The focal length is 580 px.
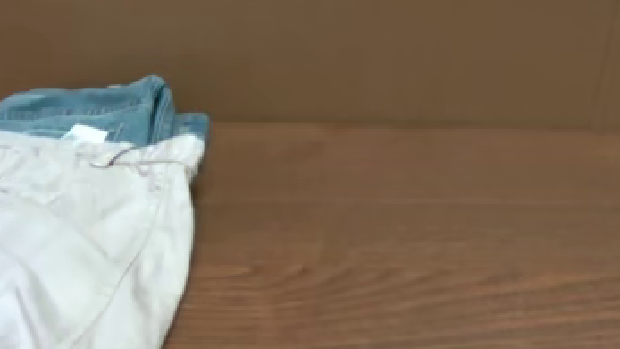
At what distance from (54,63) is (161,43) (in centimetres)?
12.6

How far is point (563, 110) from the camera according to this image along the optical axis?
23.36 inches

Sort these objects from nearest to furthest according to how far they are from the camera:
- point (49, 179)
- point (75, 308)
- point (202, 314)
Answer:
point (75, 308) < point (202, 314) < point (49, 179)

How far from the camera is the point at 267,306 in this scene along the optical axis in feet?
1.232

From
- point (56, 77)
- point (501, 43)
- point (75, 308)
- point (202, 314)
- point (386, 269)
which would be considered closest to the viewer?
point (75, 308)

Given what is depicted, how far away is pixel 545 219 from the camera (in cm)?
45.0

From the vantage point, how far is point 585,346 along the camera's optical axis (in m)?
0.328

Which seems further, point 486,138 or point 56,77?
point 56,77

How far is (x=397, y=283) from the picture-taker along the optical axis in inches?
15.32

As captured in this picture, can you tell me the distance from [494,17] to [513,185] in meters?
0.173

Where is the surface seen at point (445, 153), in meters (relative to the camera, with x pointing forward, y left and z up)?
(0.562, -0.134, 0.021)

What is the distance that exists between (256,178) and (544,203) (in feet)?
0.828

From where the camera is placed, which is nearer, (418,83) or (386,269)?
(386,269)

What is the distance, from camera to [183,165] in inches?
18.22

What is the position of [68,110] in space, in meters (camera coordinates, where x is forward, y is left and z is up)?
(0.584, 0.231, 0.061)

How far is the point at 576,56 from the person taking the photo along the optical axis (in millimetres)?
566

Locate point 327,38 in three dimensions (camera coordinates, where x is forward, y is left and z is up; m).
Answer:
(0.595, -0.020, 0.137)

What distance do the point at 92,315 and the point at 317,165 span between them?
0.865 feet

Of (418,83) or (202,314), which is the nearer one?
(202,314)

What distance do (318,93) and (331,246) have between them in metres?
0.238

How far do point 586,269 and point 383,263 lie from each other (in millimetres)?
144

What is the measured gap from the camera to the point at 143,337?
33.8cm

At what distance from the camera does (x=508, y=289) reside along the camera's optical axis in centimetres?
37.9
